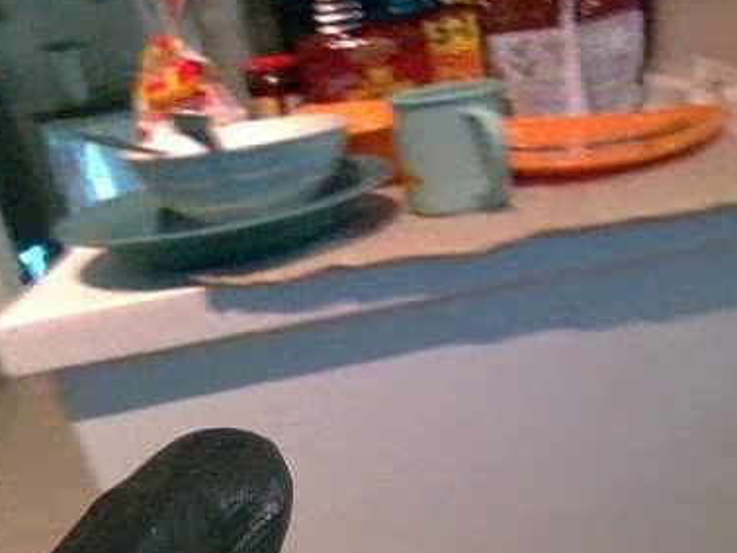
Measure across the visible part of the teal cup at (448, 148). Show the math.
True span ≈ 7.5 cm
Edge pixels: (397, 153), (506, 143)
Span in pixels = √((506 − 397)² + (153 − 143)²) = 109 px
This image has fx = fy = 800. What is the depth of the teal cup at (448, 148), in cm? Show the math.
Depth = focal length × true span / span in pixels = 800 × 7.5 / 109 = 55.0 cm
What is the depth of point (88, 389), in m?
0.527
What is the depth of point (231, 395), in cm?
55.4
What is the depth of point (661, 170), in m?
0.600
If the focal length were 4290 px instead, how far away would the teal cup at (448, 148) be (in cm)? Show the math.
Depth = focal length × true span / span in pixels = 4290 × 7.5 / 109 = 295.2 cm
